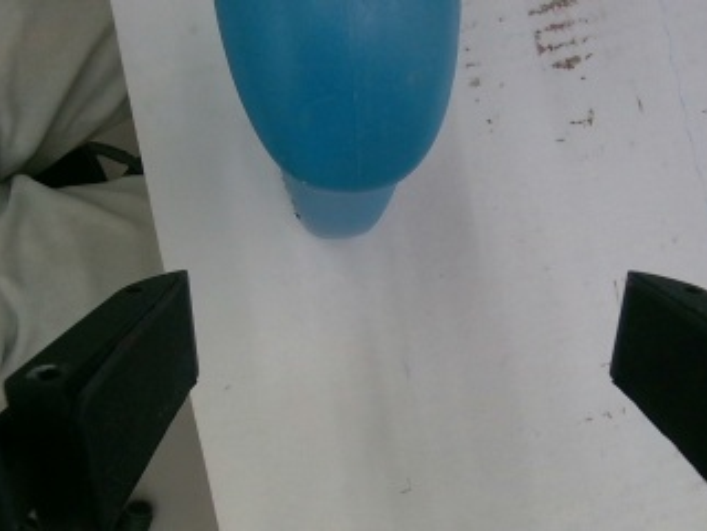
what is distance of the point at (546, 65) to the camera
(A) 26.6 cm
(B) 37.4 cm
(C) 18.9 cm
(A) 26.6 cm

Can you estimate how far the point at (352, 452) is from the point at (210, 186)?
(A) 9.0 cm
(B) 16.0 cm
(B) 16.0 cm

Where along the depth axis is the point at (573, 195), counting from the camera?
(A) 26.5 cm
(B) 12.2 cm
(A) 26.5 cm

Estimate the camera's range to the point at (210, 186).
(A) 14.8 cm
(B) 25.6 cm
(B) 25.6 cm

